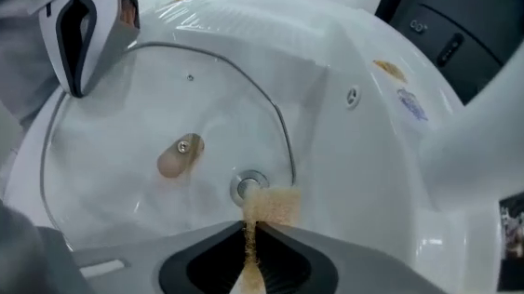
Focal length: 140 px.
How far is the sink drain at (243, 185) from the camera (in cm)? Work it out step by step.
Physical size ≈ 5.6 cm
Opposite edges: (231, 195), (260, 174)
Apparent size = √((260 − 231)² + (195 − 174)²) = 36 px
Depth = focal length × physical size ÷ apparent size = 140 × 5.6 ÷ 36 = 21.8 cm
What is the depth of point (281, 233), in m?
0.09
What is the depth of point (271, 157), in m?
0.23
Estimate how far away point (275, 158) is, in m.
0.23
